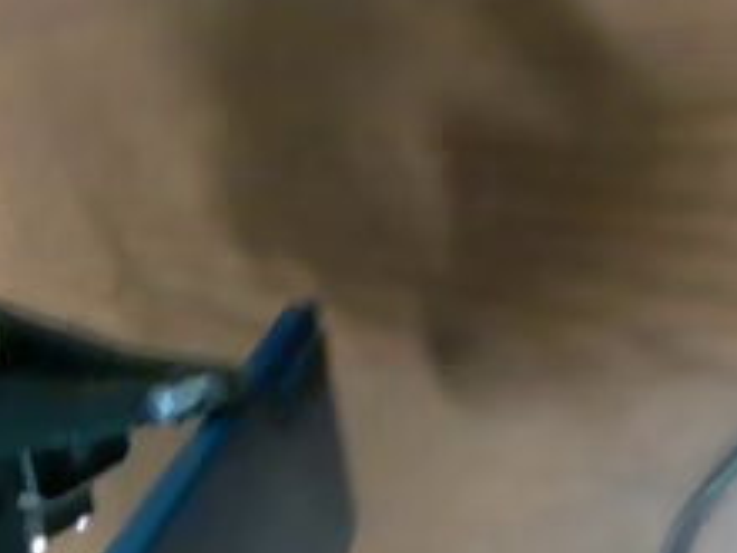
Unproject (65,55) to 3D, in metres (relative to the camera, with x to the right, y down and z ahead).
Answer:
(-0.139, -0.102, 0.517)

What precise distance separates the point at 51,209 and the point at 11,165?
43 millimetres

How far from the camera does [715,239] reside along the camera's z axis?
0.300 m

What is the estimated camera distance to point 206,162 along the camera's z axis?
0.451 m

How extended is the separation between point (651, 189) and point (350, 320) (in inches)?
5.11

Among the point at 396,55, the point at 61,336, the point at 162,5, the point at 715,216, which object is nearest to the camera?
the point at 61,336

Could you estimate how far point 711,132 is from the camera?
11.83 inches

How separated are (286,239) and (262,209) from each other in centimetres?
1.8

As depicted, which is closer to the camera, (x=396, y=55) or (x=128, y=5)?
(x=396, y=55)

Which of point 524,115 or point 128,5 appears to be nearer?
point 524,115

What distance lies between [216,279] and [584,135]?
181mm

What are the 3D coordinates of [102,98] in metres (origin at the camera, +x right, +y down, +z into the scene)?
(-0.118, -0.079, 0.497)

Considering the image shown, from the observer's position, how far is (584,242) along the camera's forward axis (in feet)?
1.079

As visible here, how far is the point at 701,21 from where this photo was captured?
0.301 metres

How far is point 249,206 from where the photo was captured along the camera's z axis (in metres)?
0.432

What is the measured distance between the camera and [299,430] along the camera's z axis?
0.918 feet

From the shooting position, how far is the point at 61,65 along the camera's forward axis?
519 millimetres

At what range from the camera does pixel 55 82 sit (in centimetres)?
52.4

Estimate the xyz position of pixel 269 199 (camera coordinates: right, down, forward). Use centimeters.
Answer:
(-3.7, -2.9, 42.5)

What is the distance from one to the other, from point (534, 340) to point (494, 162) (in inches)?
2.32

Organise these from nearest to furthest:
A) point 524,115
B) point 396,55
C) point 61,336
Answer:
point 61,336, point 524,115, point 396,55

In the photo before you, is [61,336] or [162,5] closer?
[61,336]

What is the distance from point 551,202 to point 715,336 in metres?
0.067
